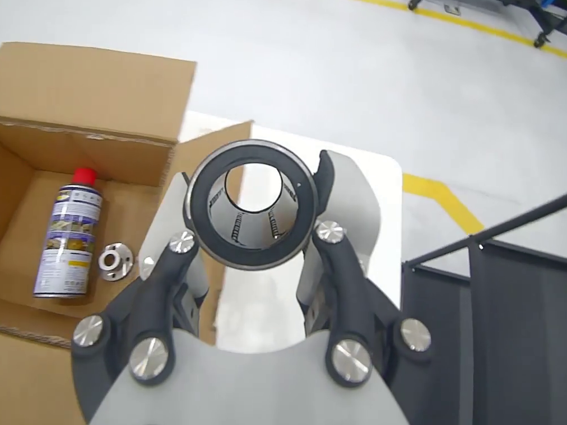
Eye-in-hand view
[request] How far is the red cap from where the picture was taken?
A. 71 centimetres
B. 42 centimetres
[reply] B
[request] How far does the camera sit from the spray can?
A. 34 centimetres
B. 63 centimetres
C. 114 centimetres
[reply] A
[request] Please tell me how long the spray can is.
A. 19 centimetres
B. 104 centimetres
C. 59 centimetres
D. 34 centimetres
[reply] A
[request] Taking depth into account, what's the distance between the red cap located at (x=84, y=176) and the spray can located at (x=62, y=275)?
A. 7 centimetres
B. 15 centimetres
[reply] B
